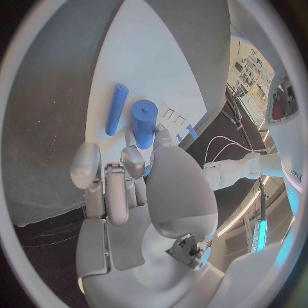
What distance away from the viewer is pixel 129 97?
0.308 feet

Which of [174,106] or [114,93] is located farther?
[174,106]

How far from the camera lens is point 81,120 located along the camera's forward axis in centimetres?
8.0

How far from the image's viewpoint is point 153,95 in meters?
0.113

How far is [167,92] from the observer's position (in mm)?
121

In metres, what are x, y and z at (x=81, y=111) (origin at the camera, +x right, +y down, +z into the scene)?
(-0.076, -0.037, 0.073)

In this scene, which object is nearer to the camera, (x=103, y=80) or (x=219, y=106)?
(x=103, y=80)

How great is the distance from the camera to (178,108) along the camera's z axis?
17.1cm

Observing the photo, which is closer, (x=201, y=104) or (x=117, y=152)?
(x=117, y=152)

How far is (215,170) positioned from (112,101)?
43.4cm

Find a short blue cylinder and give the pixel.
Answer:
(144, 123)

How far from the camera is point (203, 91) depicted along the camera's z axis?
0.181m

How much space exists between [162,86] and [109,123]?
3.21 inches

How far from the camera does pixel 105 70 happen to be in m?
0.057

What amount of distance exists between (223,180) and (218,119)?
1.761 ft

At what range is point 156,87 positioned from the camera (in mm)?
105

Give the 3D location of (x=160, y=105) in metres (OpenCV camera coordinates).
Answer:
(0.016, -0.064, 0.136)
